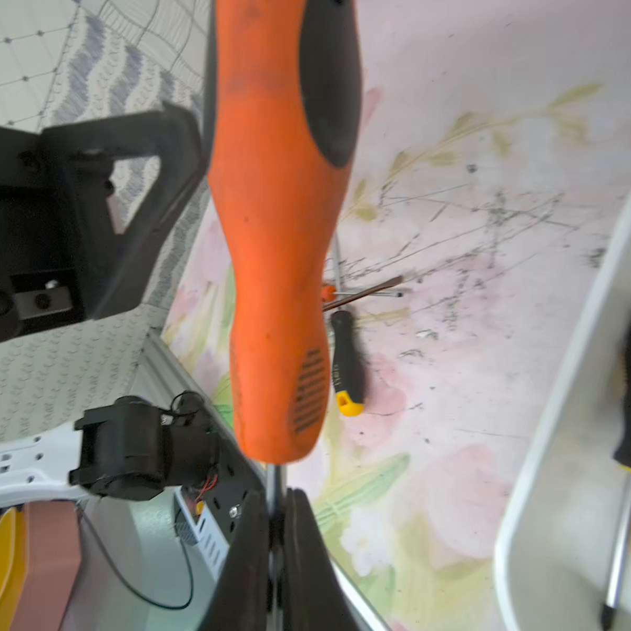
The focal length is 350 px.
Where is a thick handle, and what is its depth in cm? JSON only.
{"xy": [348, 371], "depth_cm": 29.9}
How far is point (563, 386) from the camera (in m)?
0.161
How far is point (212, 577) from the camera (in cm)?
38.8
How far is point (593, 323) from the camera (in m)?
0.158
